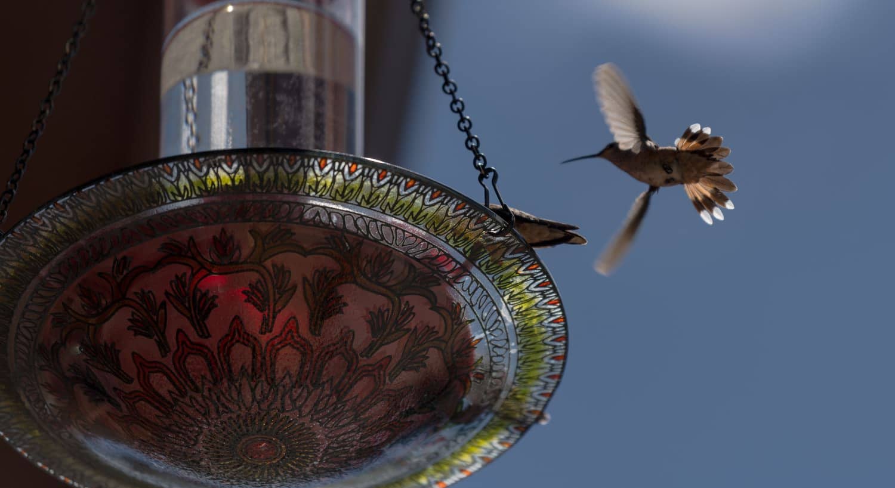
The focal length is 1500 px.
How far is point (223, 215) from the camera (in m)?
0.463
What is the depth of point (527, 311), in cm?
49.6
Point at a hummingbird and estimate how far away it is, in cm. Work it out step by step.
Position in the image: (656, 161)
Endpoints: (597, 66), (708, 224)
Size in the image = √((708 − 597)² + (224 − 66)²) = 193 px
Actual size ≈ 7.5 cm
Depth = focal length × actual size ÷ size in the image = 1500 × 7.5 ÷ 193 = 58.3 cm
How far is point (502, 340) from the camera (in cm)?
50.1
